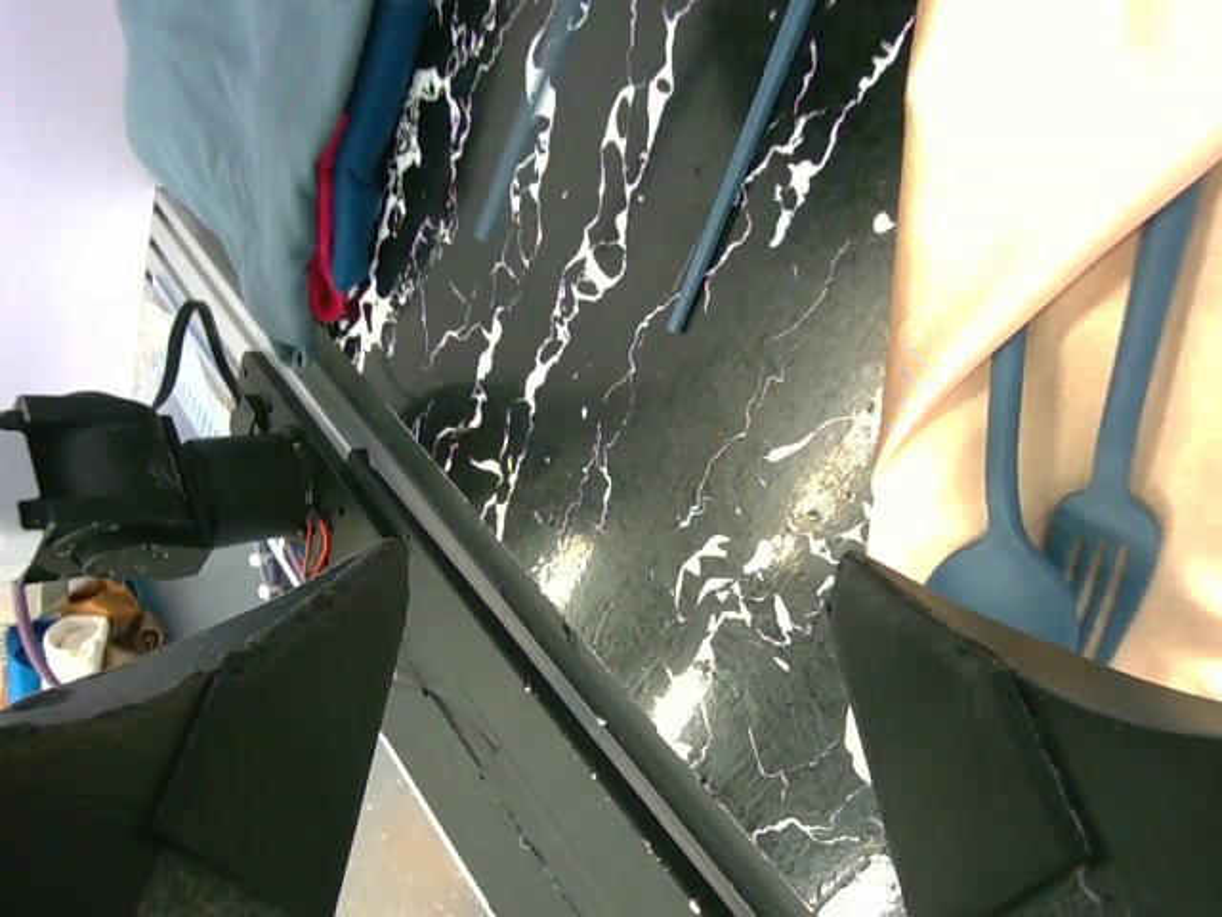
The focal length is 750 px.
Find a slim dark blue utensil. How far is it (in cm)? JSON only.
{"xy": [787, 33], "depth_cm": 22.5}
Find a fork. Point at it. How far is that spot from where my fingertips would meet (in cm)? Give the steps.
Where the fingertips would meet: pixel (609, 564), depth ≈ 14.9 cm
Fork: pixel (1104, 535), depth ≈ 17.2 cm
Ahead = object depth − fingertip depth = 17.2 − 14.9 = 2.3 cm
Right of the fingertips ≈ 11.5 cm
Down from the fingertips ≈ -0.3 cm
Straight-line distance = √(ahead² + right² + down²) = √(2.3² + 11.5² + (-0.3)²) = 11.7 cm
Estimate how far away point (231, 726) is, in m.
0.084
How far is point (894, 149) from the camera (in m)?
0.208
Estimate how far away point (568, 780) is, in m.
0.326
